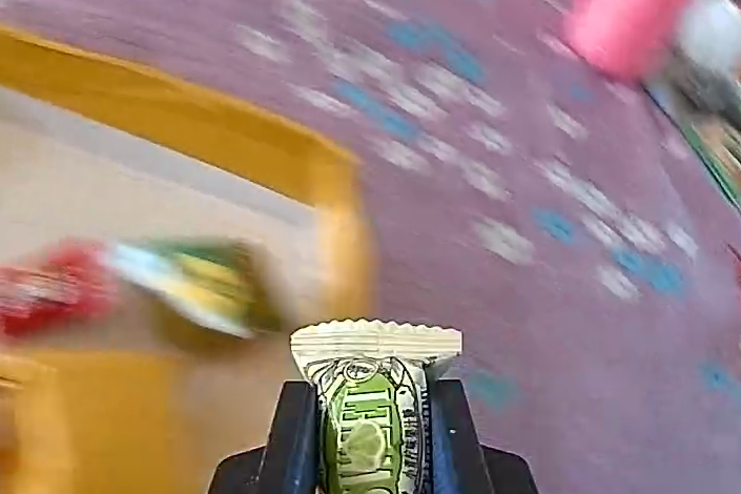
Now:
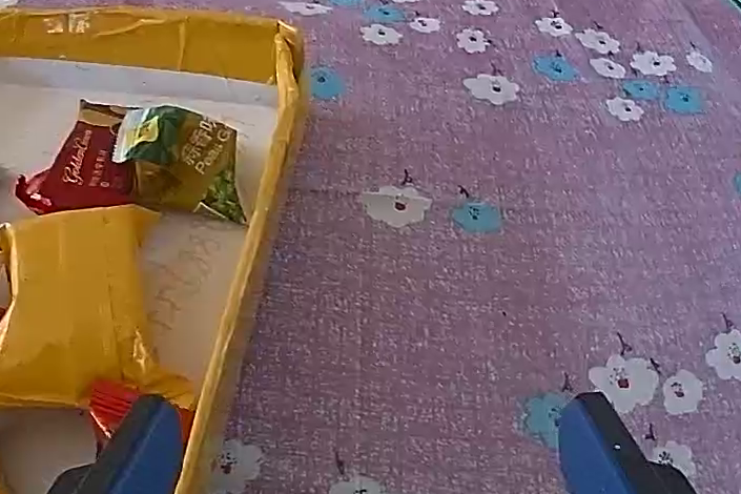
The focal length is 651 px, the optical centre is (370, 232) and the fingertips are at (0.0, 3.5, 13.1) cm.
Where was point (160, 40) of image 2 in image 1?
[186, 120]
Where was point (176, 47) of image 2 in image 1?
[203, 134]
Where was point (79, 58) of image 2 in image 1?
[85, 112]
